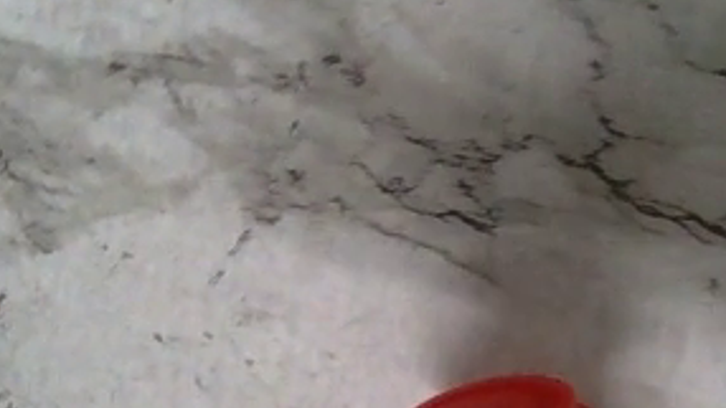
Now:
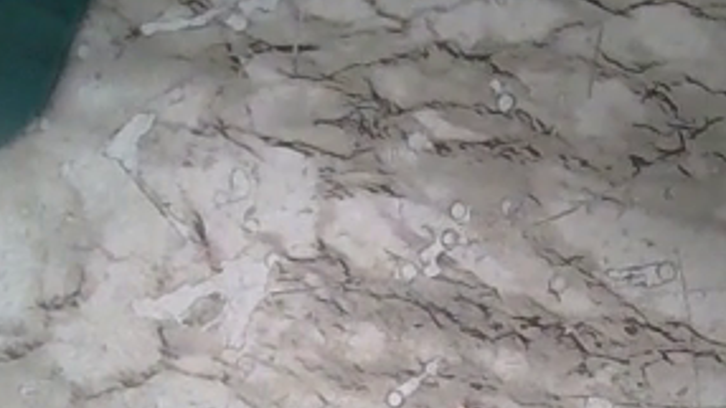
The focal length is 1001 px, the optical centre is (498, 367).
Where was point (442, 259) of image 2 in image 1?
out of view
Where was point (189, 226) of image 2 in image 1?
out of view
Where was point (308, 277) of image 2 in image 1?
out of view
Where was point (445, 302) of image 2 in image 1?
out of view
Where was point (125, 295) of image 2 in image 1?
out of view
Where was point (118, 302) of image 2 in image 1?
out of view
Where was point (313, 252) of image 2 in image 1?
out of view
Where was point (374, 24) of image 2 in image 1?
out of view
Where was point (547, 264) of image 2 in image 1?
out of view
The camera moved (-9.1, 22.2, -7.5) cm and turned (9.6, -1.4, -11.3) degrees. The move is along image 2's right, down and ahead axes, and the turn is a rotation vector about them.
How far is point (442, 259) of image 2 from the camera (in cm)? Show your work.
Same point in image 1: out of view, so can't triangulate
Depth by eye ≈ 27.8 cm
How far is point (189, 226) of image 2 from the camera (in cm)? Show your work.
Same point in image 1: out of view, so can't triangulate
Depth by eye ≈ 29.4 cm
